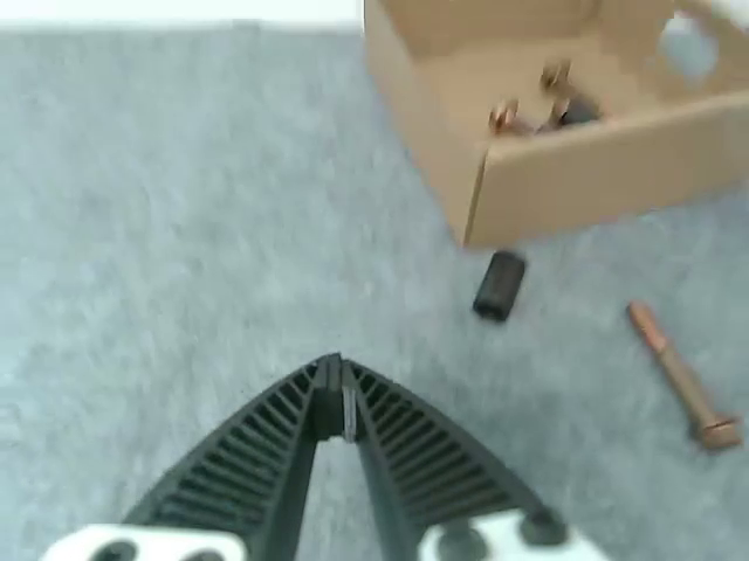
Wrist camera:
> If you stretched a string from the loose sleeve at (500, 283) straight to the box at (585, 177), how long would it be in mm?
About 68 mm, straight-line.
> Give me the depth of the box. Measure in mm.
It's about 262 mm away.
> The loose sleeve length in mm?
I'd say 37 mm.
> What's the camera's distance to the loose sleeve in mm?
The camera is 258 mm from the loose sleeve.
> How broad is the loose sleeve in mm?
Maybe 18 mm.
